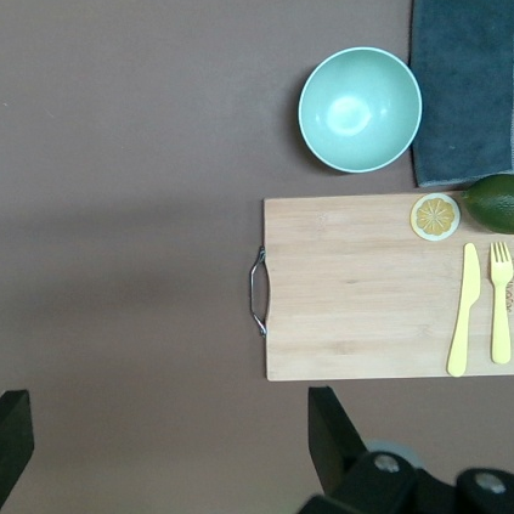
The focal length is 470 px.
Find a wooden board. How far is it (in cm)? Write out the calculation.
Pixel: (365, 292)
Opposite edges: (398, 195), (401, 377)
Size in the image = √((401 − 398)² + (377 − 195)²) = 182 px
True size ≈ 23.6 cm
Depth = focal length × true size / size in the image = 470 × 23.6 / 182 = 60.9 cm
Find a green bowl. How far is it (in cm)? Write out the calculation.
Pixel: (360, 101)
Opposite edges: (360, 47), (360, 171)
Size in the image = 171 − 47 = 124 px
True size ≈ 13.4 cm
Depth = focal length × true size / size in the image = 470 × 13.4 / 124 = 50.8 cm
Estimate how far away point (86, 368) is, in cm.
61.9
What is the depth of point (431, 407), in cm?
61.4
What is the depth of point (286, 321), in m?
0.594
